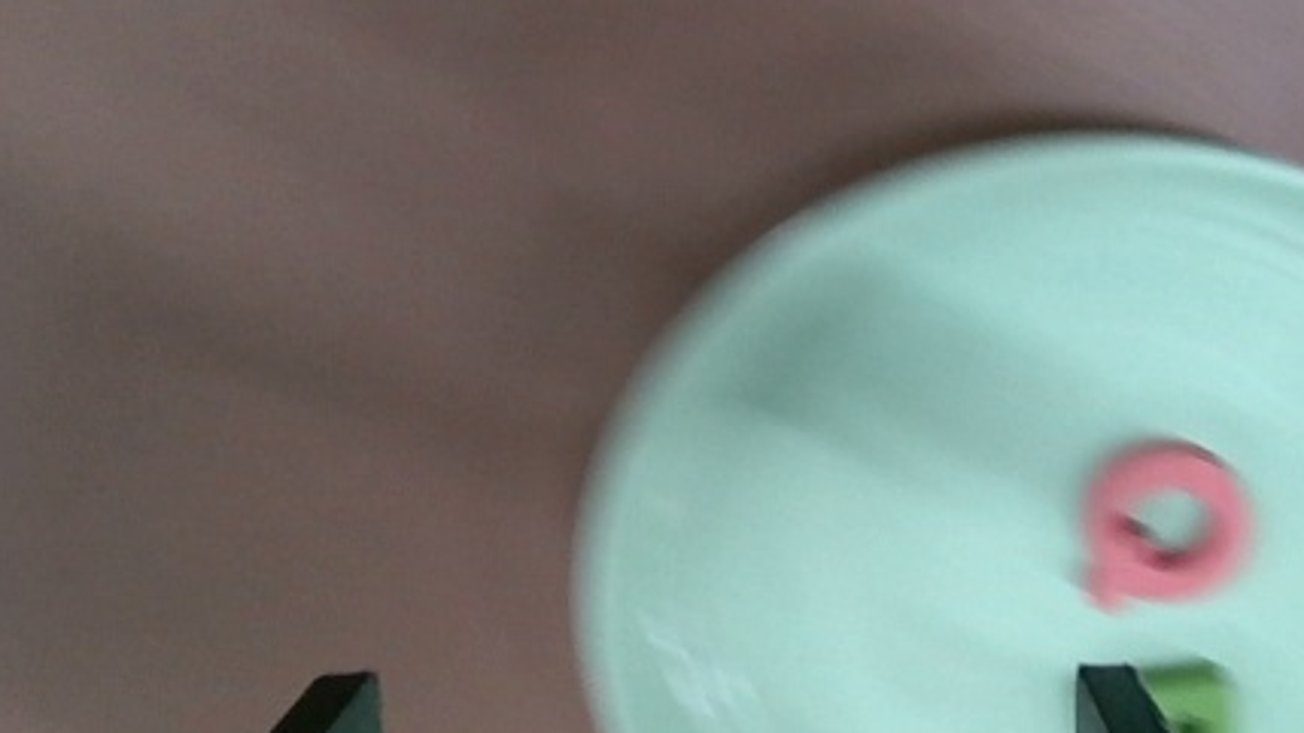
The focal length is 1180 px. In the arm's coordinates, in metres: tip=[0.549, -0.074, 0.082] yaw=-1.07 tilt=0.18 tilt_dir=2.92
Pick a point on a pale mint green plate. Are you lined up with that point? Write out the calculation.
Pale mint green plate: at (837, 621)
Where the gripper would land: (794, 458)
Gap right in the image ≈ 0.008 m
Gap up in the image ≈ -0.037 m
Image right, in the arm's axes = (cos(yaw), sin(yaw)) = (cos(-1.07), sin(-1.07)) = (0.480, -0.877)
Image up, in the arm's axes = (-sin(yaw), cos(yaw)) = (0.877, 0.480)
Move = gap right × image right + gap up × image up = 0.008 × (0.480, -0.877) + (-0.037) × (0.877, 0.480) = (-0.029, -0.025) m
Target = tip + move = (0.549, -0.074) + (-0.029, -0.025) = (0.520, -0.099) m
Distance to move = √((-0.029)² + (-0.025)²) = 0.038 m
Lined up (within 0.02 m)? 0.038 ≥ 0.02, so no
